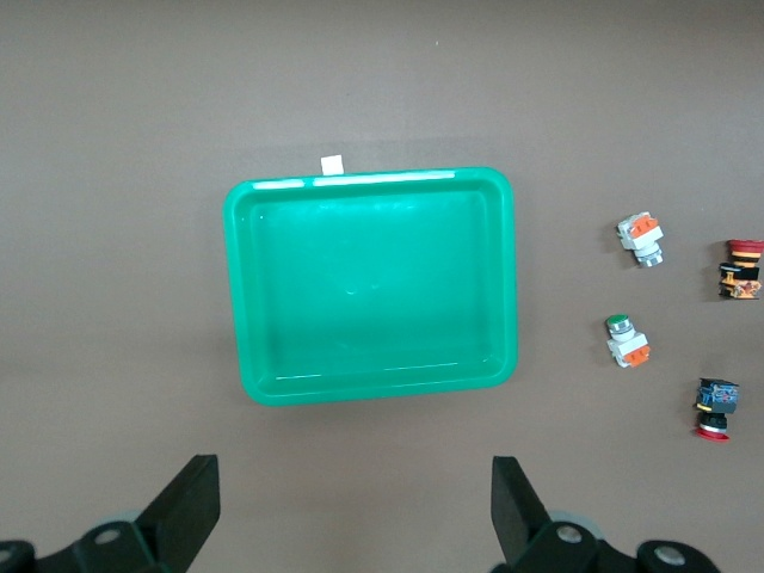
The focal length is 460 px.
Input: How far is the green tray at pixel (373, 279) from the end effector fingertips in cm? Answer in JSON.
Output: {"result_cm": 40.8}
